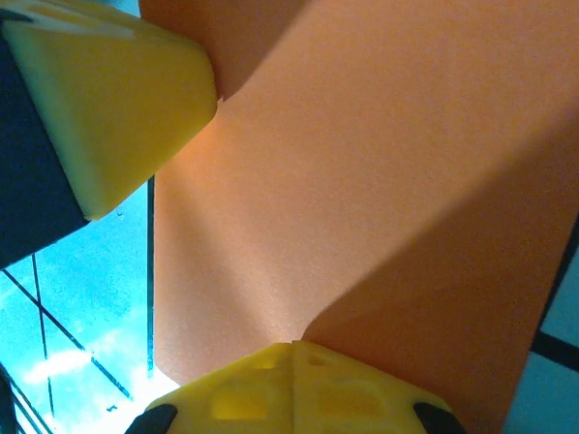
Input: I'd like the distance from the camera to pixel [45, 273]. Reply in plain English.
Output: From the lens, pixel [45, 273] is about 0.19 metres away.
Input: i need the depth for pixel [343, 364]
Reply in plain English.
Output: Pixel [343, 364] lies at roughly 0.08 metres from the camera.
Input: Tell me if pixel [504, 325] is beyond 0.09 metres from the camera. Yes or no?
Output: no
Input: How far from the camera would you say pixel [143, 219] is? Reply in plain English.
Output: From the look of it, pixel [143, 219] is 0.12 metres from the camera.
